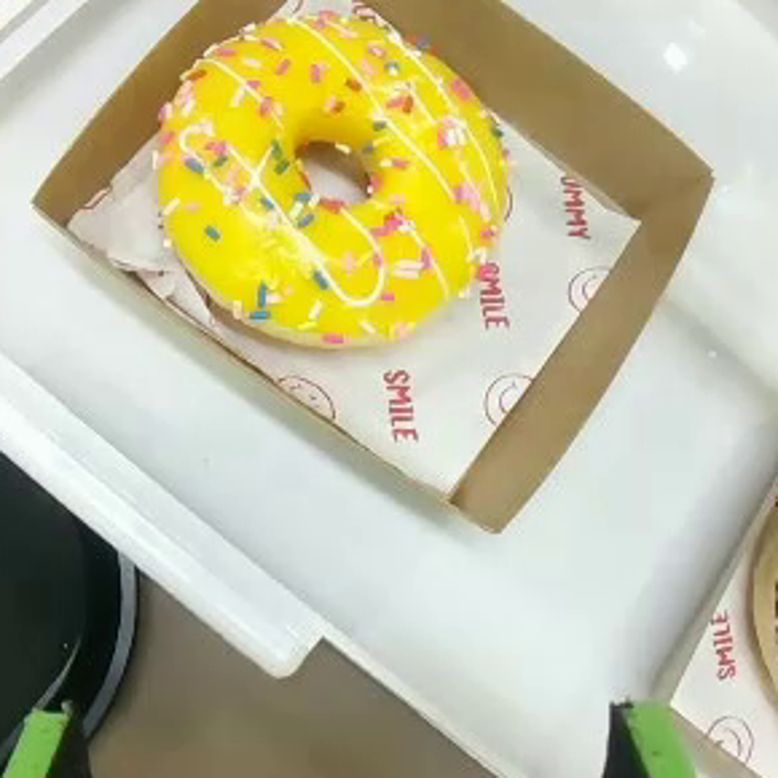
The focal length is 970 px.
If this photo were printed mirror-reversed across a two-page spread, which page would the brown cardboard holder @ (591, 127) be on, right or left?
Left
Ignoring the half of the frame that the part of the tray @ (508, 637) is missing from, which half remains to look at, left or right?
Right
